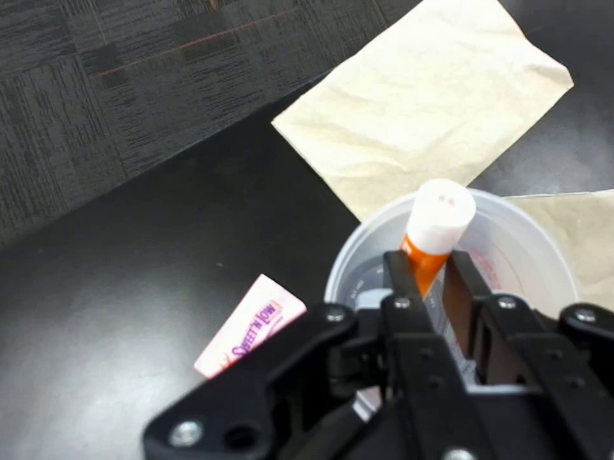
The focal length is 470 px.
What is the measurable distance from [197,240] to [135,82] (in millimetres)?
1130

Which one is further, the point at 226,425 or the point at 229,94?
the point at 229,94

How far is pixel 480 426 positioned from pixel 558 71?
0.283m

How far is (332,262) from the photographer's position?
0.269m

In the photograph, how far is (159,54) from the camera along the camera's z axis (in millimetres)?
1275

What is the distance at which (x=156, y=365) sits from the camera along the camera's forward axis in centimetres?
25.9

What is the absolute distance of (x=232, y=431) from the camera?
0.280 ft

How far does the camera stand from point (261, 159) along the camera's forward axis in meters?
0.276

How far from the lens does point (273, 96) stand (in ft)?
4.188

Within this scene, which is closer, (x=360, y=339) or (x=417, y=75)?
(x=360, y=339)

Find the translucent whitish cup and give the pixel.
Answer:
(522, 249)

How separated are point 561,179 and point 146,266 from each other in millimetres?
252

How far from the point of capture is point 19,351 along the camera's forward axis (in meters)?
0.260

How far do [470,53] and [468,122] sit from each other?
0.147 feet

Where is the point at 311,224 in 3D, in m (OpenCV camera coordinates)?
(0.003, -0.003, 0.272)

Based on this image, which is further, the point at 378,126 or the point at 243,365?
the point at 378,126

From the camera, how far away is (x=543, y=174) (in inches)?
11.05

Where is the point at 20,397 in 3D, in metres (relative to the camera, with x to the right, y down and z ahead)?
(-0.149, 0.087, 0.256)
